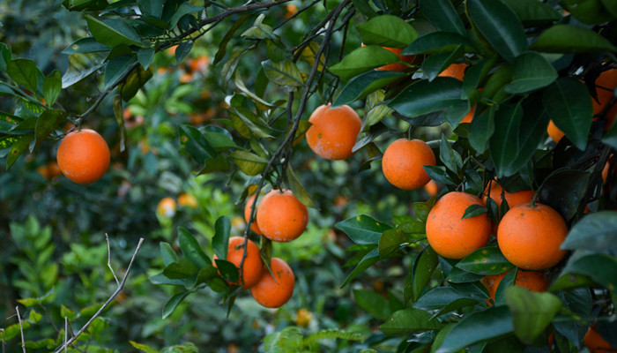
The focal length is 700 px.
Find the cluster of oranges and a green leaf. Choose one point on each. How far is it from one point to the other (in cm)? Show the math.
Cluster of oranges: pixel (275, 229), depth ~ 95.9 cm
Green leaf: pixel (571, 41), depth ~ 62.7 cm
Difference across the image ~ 34.2 cm
Depth difference = 95.9 - 62.7 = 33.2 cm
Distance = sqrt(difference across the image**2 + depth difference**2) = sqrt(34.2**2 + 33.2**2) = 47.7 cm
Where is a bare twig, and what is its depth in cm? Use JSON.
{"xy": [109, 259], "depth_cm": 98.4}
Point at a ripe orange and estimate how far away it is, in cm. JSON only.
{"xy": [532, 236], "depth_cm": 71.0}
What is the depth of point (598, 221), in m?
0.62
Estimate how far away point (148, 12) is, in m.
0.88
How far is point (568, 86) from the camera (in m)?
0.67
